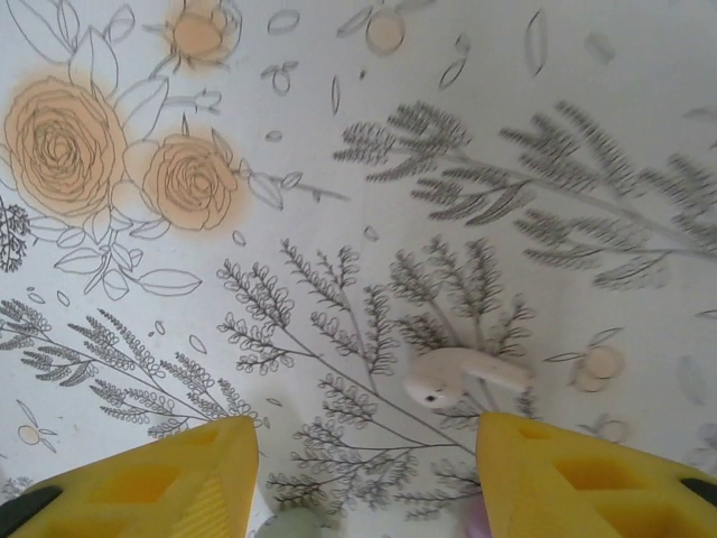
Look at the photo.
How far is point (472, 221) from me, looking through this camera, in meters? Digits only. 0.111
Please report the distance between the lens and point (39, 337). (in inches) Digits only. 5.7
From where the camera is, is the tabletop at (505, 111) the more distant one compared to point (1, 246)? No
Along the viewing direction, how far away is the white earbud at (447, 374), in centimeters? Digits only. 11.7
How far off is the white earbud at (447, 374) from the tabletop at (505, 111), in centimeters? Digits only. 6.8
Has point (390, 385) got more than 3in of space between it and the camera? Yes
